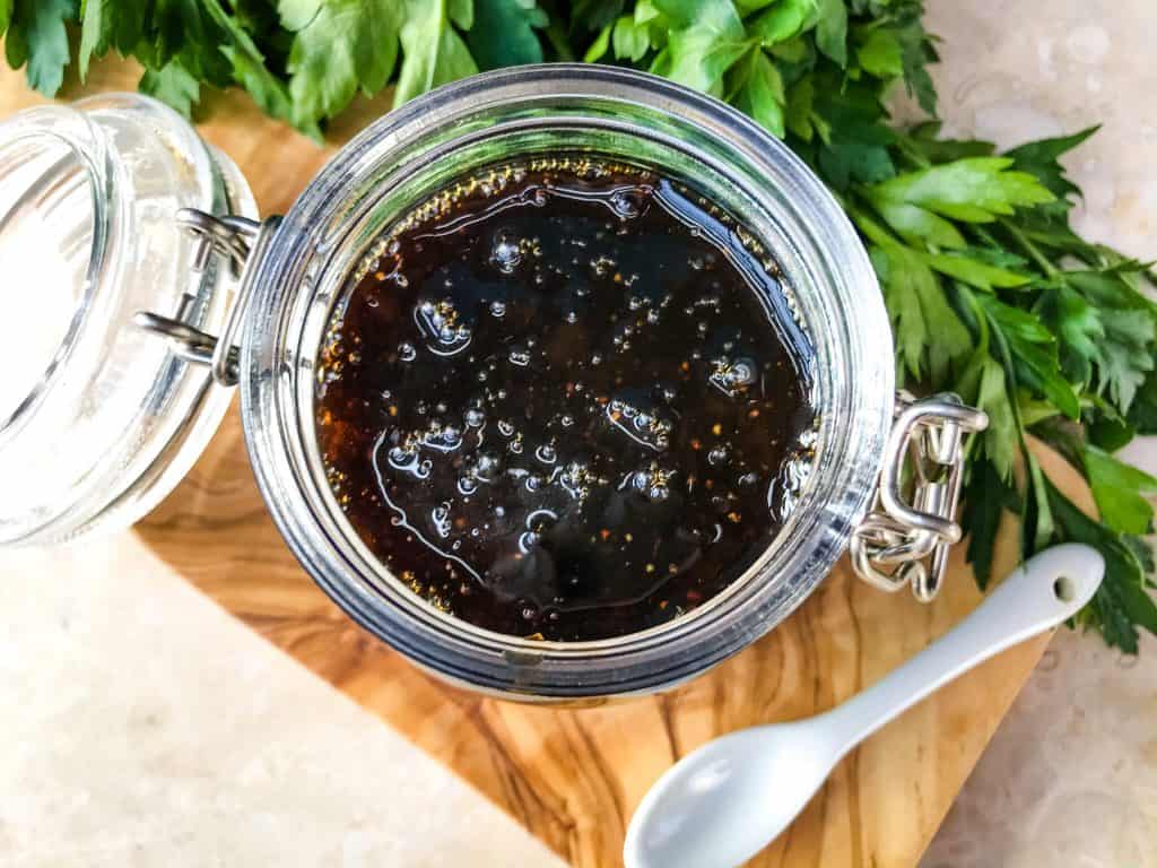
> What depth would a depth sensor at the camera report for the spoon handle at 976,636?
250 millimeters or so.
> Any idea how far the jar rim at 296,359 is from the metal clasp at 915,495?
About 93 millimeters, straight-line.
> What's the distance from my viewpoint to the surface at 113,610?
285 millimeters or so.
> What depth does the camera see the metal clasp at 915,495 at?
I'd estimate 238 millimeters.
